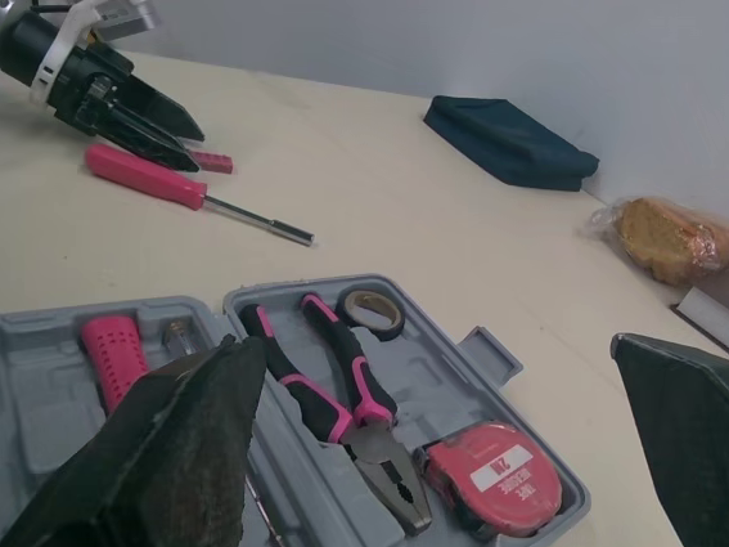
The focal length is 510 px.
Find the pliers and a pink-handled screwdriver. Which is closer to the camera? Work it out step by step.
Pliers: pixel (382, 460), depth ≈ 23.2 cm
Pink-handled screwdriver: pixel (107, 161), depth ≈ 35.9 cm
Depths: 23.2 < 35.9
Closer to the camera: pliers
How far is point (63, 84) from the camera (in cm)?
35.9
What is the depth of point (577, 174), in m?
0.738
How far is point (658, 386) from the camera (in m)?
0.083
